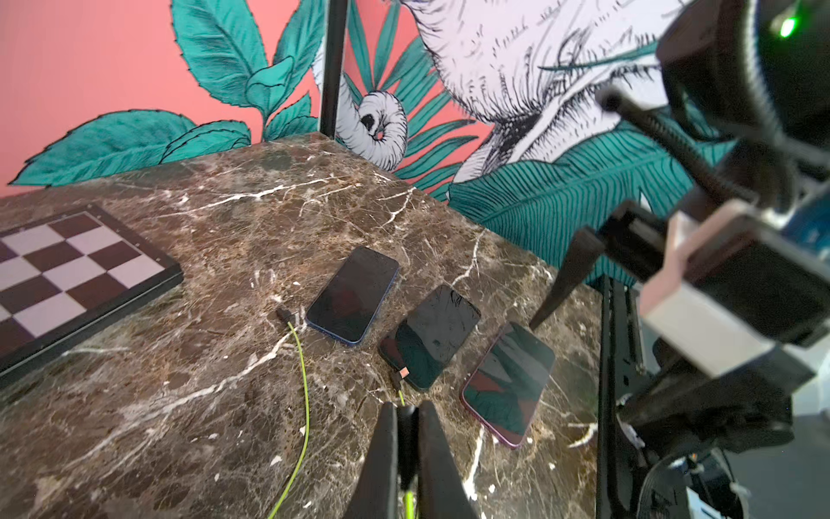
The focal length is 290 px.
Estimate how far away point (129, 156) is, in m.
0.465
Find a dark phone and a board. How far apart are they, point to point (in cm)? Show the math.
Dark phone: pixel (425, 341), depth ≈ 34.8 cm
Board: pixel (82, 271), depth ≈ 27.6 cm
Gap in the image plane ≈ 34.0 cm
Depth gap = 34.8 - 27.6 = 7.2 cm
Straight-line distance = sqrt(gap in the image plane^2 + depth gap^2) = sqrt(34.0^2 + 7.2^2) = 34.8 cm
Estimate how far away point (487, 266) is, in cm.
50.4
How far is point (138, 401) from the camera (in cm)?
24.0
